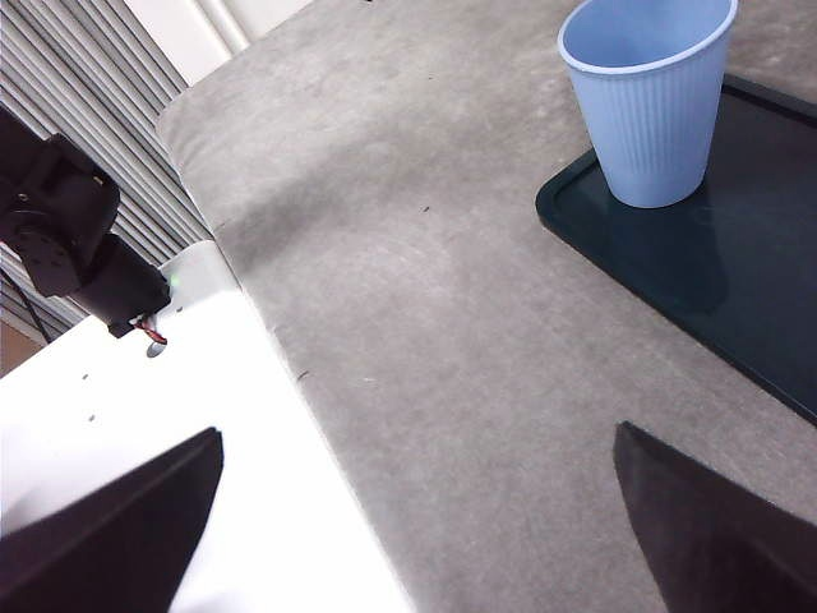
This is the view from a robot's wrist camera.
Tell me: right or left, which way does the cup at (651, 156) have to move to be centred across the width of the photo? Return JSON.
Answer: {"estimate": "left"}
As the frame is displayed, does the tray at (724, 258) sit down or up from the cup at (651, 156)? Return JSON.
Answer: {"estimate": "down"}
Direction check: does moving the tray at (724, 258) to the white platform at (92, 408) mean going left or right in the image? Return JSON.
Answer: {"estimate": "left"}
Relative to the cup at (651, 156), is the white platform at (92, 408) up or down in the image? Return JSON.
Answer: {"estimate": "down"}
